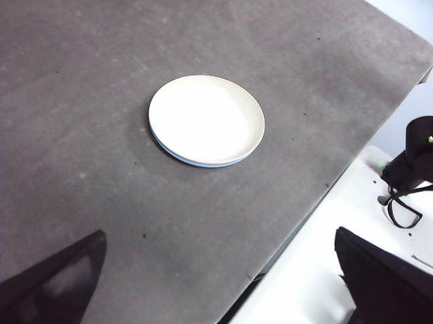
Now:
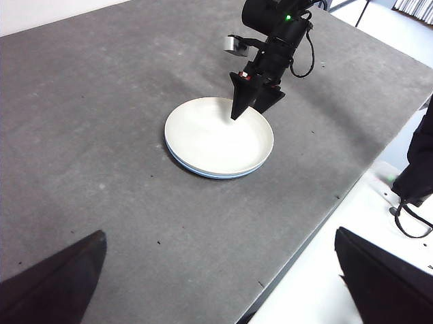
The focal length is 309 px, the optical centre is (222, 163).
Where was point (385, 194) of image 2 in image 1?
[374, 182]
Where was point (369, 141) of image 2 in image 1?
[361, 125]
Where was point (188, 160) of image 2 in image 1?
[173, 148]
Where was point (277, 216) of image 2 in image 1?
[265, 206]
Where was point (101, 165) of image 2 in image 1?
[81, 152]
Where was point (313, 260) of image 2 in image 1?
[300, 251]
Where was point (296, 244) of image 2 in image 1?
[284, 235]
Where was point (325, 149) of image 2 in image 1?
[317, 133]
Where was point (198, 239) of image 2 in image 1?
[185, 232]
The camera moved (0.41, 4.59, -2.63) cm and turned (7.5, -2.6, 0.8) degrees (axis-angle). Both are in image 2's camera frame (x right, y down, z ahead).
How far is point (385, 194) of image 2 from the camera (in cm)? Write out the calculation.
In image 1: (374, 182)
Lens distortion: small
With the camera's turn undone = (374, 182) rotated by (-7.5, 2.6, -0.8) degrees = (395, 222)
Shift in y = 222 - 194 = 28 px
Pixels from centre = 222 - 163 = 59 px
Depth = (focal length * move down - pixels from centre * move ahead) / shift = (309 * 4.59 - 59 * (-2.63)) / 28 = (1418.31 - (-155.17)) / 28 = 1573.48 / 28 = 56.2 cm
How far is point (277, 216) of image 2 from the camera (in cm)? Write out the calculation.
In image 1: (265, 206)
Lens distortion: small
With the camera's turn undone = (265, 206) rotated by (-7.5, 2.6, -0.8) degrees = (282, 248)
Shift in y = 248 - 216 = 32 px
Pixels from centre = 248 - 163 = 85 px
Depth = (focal length * move down - pixels from centre * move ahead) / shift = (309 * 4.59 - 85 * (-2.63)) / 32 = (1418.31 - (-223.55)) / 32 = 1641.86 / 32 = 51.3 cm
